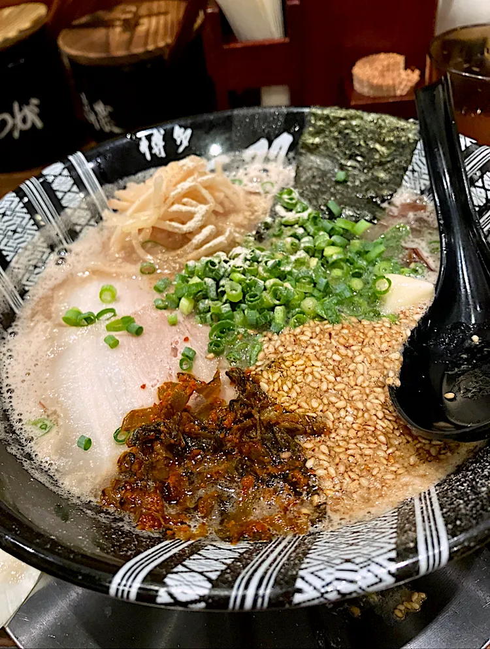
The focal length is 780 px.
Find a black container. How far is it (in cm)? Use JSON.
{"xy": [142, 91], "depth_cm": 64.7}
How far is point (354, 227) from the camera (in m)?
0.56
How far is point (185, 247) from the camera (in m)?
0.56
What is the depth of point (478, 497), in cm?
37.9
